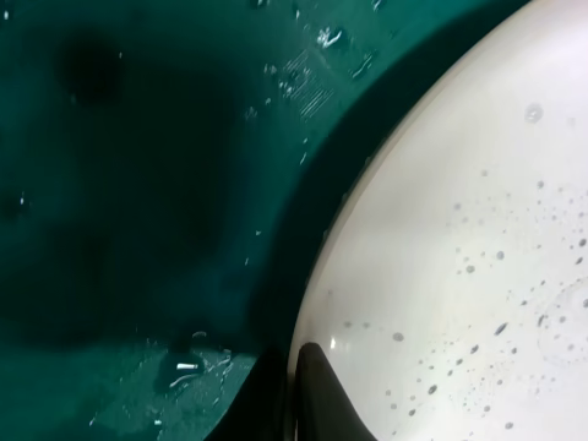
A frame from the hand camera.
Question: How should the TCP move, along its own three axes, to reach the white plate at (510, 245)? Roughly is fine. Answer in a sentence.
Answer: Head 57 mm to the right, 22 mm up and 18 mm forward.

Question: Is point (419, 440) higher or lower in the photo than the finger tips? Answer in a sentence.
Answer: In the photo, point (419, 440) appears lower than the finger tips.

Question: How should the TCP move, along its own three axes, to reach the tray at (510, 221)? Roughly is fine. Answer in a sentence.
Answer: Head 56 mm to the right, 29 mm up and 18 mm forward.

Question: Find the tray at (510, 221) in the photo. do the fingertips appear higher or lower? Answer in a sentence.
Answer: In the photo, the fingertips appear lower than the tray at (510, 221).

